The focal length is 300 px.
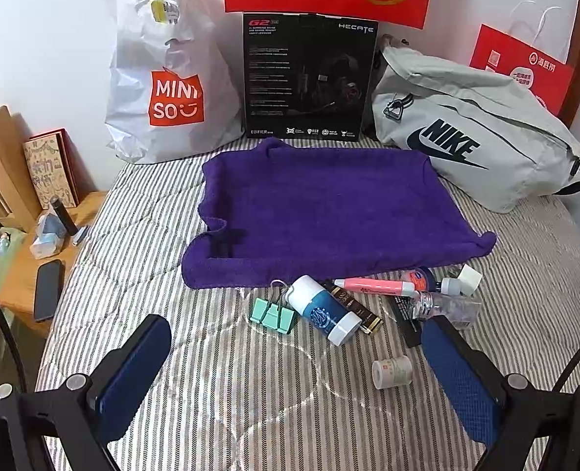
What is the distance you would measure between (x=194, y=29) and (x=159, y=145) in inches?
7.86

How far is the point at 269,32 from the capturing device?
0.380 meters

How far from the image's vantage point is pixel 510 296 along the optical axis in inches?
12.47

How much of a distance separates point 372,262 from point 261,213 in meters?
0.160

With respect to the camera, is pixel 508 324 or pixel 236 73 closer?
pixel 508 324

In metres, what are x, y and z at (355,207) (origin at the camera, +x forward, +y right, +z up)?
(0.411, 0.091, 0.039)

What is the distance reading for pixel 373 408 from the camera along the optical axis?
24.1cm

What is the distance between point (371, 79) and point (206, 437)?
1.882 ft

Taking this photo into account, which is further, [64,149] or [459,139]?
[64,149]

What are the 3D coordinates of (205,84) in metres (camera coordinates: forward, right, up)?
(0.372, -0.119, 0.210)

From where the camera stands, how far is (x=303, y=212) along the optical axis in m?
0.402

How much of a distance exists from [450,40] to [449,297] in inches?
19.98

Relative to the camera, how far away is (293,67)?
0.428 meters

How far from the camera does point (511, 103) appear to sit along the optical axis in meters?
0.347

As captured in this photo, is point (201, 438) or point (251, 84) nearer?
point (201, 438)

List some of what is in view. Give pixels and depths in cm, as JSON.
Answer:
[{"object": "box", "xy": [309, 78], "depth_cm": 44.3}, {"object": "bag", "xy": [170, 78], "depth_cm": 35.9}]

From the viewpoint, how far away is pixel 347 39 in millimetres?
389

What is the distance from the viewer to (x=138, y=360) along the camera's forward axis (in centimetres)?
7.7
